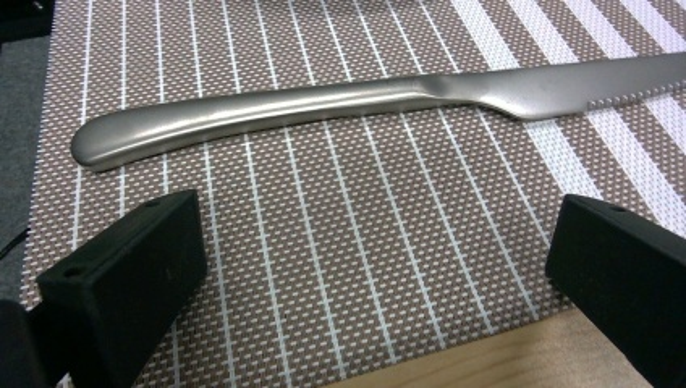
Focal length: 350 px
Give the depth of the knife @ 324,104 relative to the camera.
10.9 cm.
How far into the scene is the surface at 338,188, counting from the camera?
10.3 cm.
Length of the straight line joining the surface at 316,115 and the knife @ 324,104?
0.4 cm.
